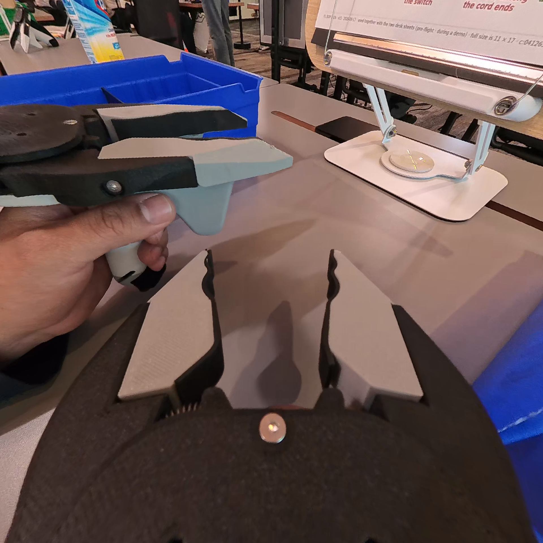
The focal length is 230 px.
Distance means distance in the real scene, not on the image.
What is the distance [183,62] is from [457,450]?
54.7 cm

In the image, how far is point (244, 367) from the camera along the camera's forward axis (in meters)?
0.169

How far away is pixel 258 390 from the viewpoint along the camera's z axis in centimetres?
16.0

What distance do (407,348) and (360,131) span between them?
0.485m

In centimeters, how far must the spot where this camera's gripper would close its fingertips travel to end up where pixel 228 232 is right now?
12.3

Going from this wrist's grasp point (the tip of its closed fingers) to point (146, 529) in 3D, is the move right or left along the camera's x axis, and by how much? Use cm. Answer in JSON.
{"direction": "left", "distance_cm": 2.0}

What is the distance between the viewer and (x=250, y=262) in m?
0.233

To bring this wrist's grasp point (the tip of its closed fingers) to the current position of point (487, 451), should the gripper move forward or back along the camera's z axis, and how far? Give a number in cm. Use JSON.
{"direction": "back", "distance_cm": 10.3}

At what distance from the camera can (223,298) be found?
207 millimetres

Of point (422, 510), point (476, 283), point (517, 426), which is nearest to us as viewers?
point (422, 510)

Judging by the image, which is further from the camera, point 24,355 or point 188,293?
point 24,355

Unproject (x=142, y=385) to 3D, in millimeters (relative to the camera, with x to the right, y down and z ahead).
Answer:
(-35, 31, 62)

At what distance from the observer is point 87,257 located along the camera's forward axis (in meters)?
0.119

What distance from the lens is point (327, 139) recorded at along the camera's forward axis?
417 millimetres

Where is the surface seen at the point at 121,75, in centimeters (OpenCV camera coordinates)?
(-22.8, -29.9, 34.7)

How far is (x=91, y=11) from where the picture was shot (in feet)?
1.719

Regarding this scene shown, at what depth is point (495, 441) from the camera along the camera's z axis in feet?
0.168

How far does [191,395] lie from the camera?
0.067 m

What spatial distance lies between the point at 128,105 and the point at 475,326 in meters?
0.313

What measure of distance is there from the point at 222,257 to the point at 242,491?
20.9cm

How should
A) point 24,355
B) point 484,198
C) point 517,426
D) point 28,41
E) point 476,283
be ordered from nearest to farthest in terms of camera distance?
point 517,426 → point 24,355 → point 476,283 → point 484,198 → point 28,41

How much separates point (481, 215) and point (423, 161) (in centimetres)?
11.7

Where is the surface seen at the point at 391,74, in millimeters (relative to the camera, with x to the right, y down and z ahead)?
(116, -190, 220)

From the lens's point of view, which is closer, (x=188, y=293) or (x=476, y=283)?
(x=188, y=293)

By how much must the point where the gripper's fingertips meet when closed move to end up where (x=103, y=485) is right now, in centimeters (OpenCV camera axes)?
(-3.0, 5.3, -11.1)

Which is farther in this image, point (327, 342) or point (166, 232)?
point (166, 232)

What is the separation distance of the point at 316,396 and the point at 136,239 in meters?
0.152
